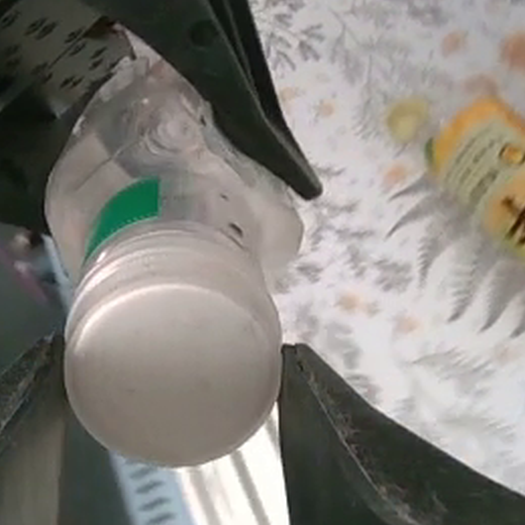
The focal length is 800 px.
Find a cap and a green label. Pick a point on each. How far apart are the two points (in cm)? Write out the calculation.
Cap: at (174, 322), depth ≈ 13.7 cm
Green label: at (138, 200), depth ≈ 18.0 cm
Offset across the image ≈ 2.5 cm
Depth offset = 18.0 − 13.7 = 4.3 cm
Total distance = √(offset across the image² + depth offset²) = √(2.5² + 4.3²) = 5.0 cm
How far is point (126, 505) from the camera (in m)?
0.548
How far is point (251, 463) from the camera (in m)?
0.521
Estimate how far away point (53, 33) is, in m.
0.218
